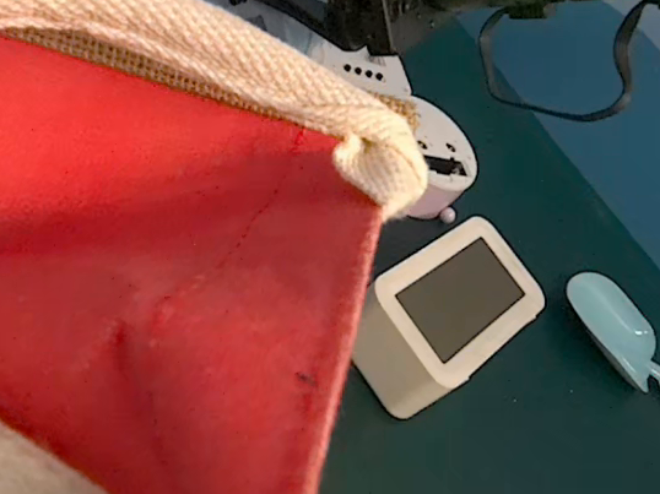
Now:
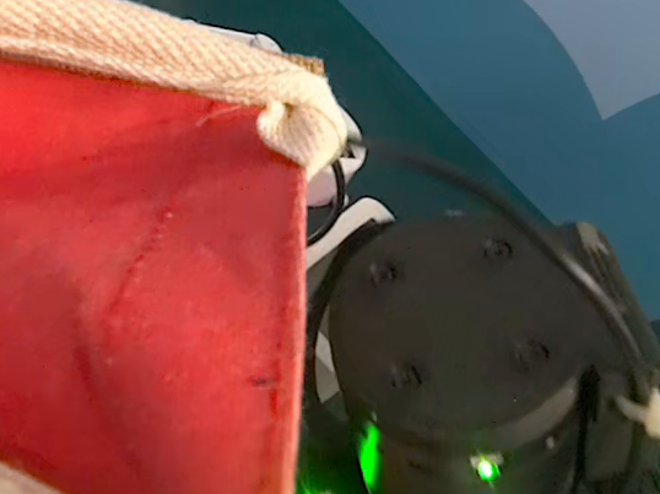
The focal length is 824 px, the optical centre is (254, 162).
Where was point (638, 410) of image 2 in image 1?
moved
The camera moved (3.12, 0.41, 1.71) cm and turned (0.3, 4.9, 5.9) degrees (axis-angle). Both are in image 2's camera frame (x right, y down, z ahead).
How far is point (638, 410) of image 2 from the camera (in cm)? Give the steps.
Match in image 1: it moved, so can't triangulate
Depth ≈ 16.4 cm
